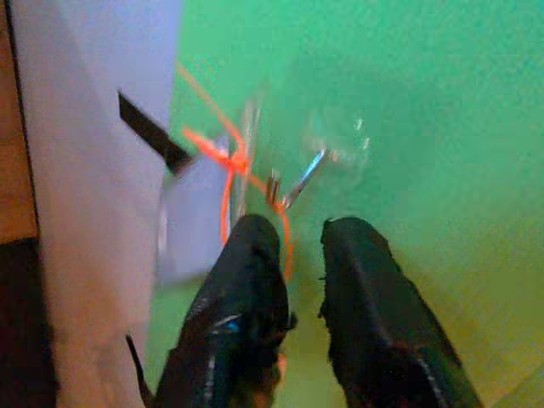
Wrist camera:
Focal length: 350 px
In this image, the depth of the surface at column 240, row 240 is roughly 0.089 metres.
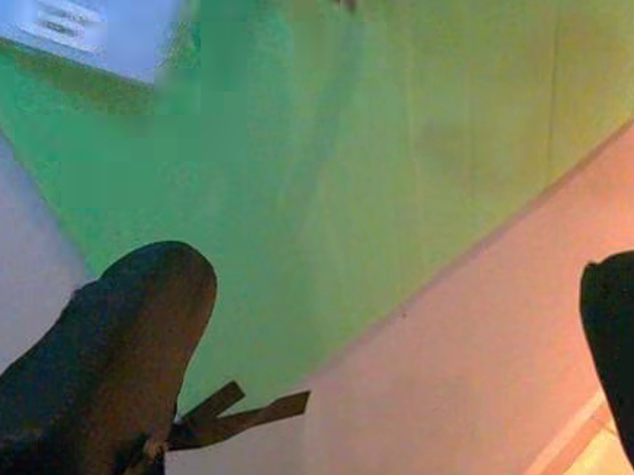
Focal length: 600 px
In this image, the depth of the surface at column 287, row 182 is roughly 0.251 metres.
